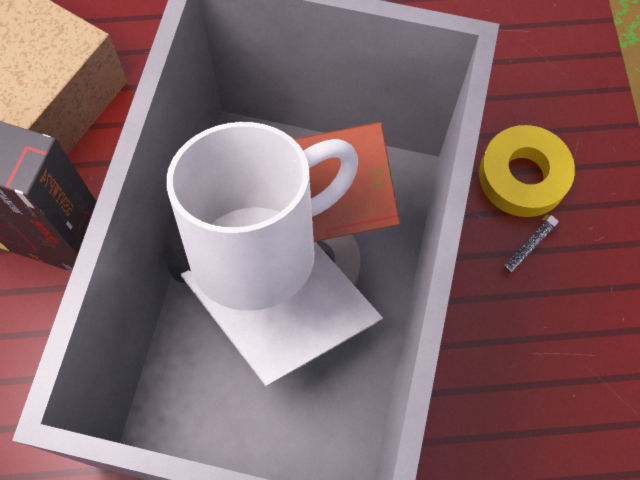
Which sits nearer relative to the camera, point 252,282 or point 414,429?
point 414,429

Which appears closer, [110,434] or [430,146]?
[110,434]

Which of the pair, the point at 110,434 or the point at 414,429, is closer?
the point at 414,429

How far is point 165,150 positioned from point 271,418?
20.2cm

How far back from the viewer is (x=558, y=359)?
1.952 feet

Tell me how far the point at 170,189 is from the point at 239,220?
0.08 metres

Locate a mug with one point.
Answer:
(249,193)

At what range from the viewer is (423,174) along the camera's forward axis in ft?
2.11

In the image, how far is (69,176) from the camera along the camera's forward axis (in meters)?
0.51

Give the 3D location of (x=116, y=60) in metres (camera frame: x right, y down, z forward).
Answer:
(-0.160, -0.141, 0.639)

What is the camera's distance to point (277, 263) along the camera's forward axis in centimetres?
43.3

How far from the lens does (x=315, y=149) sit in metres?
0.44

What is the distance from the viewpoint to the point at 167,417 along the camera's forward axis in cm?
57.6

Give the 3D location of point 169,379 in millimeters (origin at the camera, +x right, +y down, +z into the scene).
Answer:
(-108, 100, 585)

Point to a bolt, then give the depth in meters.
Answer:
(533, 242), 0.616 meters

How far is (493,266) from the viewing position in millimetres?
619

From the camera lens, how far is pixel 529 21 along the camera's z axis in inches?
27.38

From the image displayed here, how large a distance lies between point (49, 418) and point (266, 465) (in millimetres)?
188

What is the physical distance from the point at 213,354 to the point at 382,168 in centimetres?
19.4
